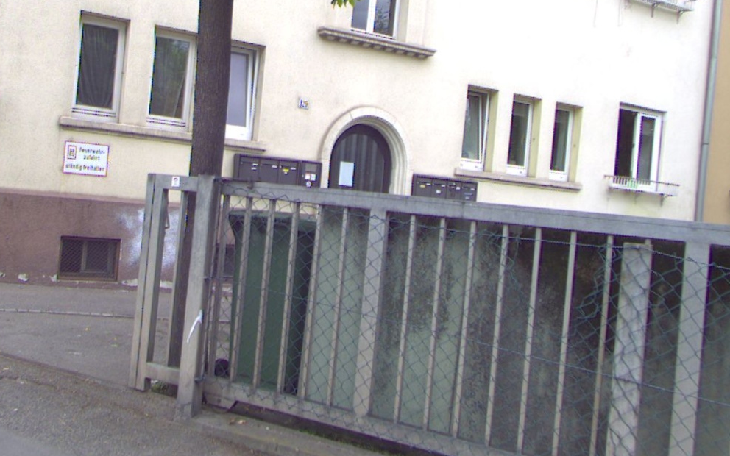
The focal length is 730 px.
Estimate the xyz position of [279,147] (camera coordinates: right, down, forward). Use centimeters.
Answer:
(-107, -96, 891)

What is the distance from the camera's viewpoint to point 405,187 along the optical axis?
997cm

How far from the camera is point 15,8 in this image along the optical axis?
278 inches

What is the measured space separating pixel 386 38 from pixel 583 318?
7.14m

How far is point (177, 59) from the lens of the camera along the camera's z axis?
860 cm

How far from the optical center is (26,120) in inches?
283

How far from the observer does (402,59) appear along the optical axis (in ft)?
32.2

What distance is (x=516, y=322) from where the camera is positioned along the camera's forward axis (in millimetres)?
3411

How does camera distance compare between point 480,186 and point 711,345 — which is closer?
point 711,345

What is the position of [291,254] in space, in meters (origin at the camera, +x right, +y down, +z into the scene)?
(-0.40, 0.14, 3.96)

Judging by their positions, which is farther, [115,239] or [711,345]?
[115,239]

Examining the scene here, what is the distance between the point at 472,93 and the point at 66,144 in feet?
19.6

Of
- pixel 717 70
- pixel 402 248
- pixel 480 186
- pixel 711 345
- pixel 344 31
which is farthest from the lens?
pixel 717 70

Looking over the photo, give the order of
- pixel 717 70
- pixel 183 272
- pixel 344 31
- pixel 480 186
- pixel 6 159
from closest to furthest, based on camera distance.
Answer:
pixel 183 272, pixel 6 159, pixel 344 31, pixel 480 186, pixel 717 70

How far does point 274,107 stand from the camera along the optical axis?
8843mm

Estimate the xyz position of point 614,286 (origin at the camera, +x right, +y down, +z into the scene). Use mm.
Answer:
(1012, 227, 3210)

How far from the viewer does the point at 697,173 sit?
43.9ft

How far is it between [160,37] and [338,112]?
2466 mm

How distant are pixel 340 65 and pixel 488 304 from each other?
6332 millimetres

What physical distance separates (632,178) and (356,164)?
21.2 ft

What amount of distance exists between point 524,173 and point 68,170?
679cm

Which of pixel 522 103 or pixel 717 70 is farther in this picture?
pixel 717 70

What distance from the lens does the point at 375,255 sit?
352cm
